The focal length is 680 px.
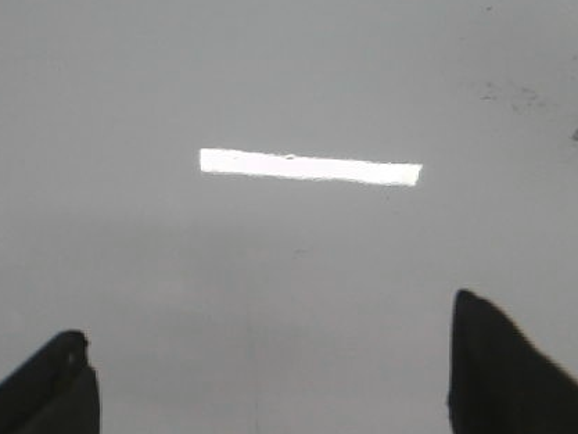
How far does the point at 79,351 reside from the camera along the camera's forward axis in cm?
11.0

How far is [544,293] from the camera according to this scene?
1.254ft

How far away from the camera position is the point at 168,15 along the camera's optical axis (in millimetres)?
366

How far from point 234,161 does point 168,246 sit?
0.192 ft

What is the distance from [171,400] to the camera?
1.221 ft

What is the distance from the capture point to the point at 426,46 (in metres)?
0.38

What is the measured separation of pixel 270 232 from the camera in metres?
0.37

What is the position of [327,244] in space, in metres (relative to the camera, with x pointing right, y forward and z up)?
(0.021, 0.374, -0.015)

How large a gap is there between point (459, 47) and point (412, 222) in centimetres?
9.9

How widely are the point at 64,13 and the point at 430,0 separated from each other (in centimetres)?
19.9

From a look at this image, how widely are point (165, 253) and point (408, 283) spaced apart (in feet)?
0.44

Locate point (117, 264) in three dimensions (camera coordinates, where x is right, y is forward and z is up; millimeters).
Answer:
(-93, 367, -25)

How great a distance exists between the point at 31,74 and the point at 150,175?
0.276 ft

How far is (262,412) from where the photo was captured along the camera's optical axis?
37.5 cm

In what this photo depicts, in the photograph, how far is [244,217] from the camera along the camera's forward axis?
371 millimetres

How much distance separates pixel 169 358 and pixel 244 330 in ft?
0.14

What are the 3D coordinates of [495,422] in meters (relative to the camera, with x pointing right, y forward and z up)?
(0.029, 0.100, -0.029)

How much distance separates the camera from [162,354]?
14.59 inches
